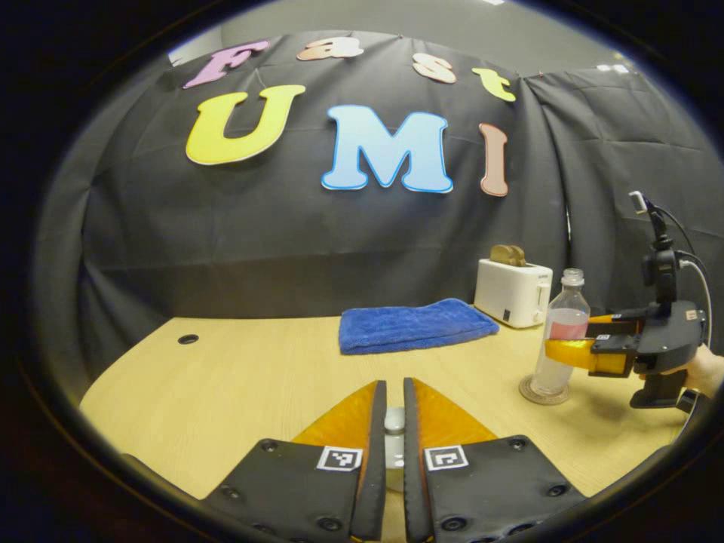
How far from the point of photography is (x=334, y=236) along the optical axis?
2.104ft

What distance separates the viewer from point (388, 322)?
55.5 centimetres

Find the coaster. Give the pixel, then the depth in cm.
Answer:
[543,400], 23.4 cm

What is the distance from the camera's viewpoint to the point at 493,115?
673 millimetres

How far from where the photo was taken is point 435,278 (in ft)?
2.30

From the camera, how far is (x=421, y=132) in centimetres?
63.7

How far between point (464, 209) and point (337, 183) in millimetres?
402

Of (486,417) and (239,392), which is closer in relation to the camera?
(486,417)

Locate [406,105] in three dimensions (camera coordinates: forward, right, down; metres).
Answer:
(0.621, 0.129, -0.635)

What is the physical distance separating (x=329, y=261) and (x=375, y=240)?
139mm

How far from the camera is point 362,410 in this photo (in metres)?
0.10

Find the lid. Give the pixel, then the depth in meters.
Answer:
(394, 423), 0.086 meters

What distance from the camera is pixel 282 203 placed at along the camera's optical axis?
60.9 centimetres

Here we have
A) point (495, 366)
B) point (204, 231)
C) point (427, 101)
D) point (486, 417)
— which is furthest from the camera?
point (427, 101)

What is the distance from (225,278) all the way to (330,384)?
18.01 inches

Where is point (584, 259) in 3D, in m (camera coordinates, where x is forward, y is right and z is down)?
(0.653, 0.871, -0.064)

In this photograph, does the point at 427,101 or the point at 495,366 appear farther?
the point at 427,101

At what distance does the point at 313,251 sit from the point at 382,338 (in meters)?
0.32

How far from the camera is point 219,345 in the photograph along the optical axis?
1.550 feet
